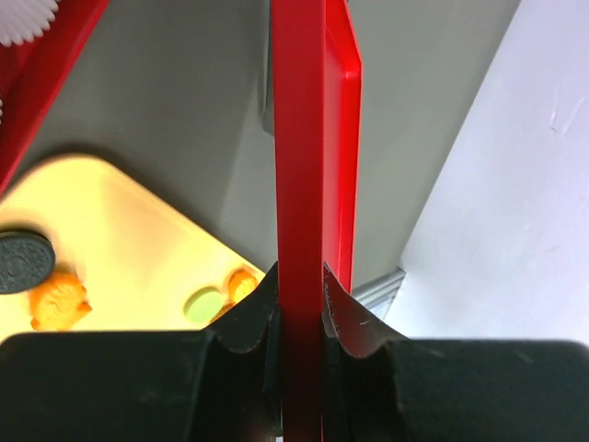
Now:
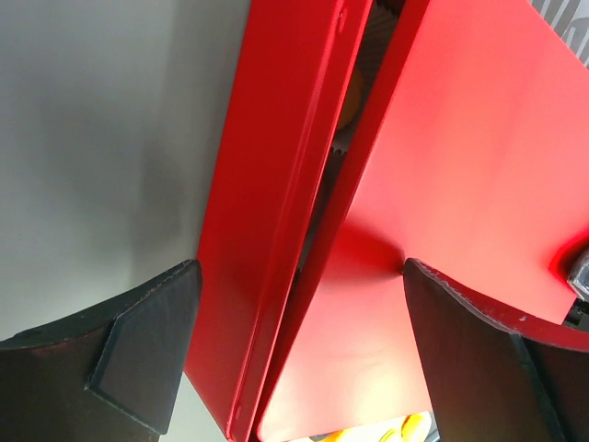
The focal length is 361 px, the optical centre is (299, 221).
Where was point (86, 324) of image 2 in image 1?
on the gripper
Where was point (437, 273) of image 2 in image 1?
on the gripper
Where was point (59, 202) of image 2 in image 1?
out of view
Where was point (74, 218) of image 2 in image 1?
out of view
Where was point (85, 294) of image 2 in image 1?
out of view
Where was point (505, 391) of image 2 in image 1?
on the gripper
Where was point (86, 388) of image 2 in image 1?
on the gripper
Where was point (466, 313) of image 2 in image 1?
on the gripper
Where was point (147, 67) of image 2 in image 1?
out of view
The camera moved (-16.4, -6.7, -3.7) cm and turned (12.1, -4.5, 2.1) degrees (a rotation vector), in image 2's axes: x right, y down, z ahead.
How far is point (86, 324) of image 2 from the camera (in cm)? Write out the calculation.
Same point in image 1: it moves with the camera, so can't triangulate
Estimated depth ≈ 8.3 cm
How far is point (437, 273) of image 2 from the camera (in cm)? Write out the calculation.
Same point in image 1: it moves with the camera, so can't triangulate
Estimated depth ≈ 12.1 cm
